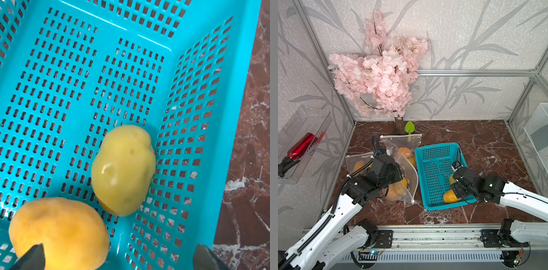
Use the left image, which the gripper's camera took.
- Estimate the distance from the fingertips to the pale greenish-yellow potato at (122, 170). A rough figure will do.
- 89 mm
- How much distance separates the camera from the orange-yellow oval potato at (60, 235)? A rough figure will do.
- 148 mm
- what's the side-to-side gap from the fingers to the orange-yellow oval potato at (60, 235)
A rough figure will do.
- 48 mm to the left
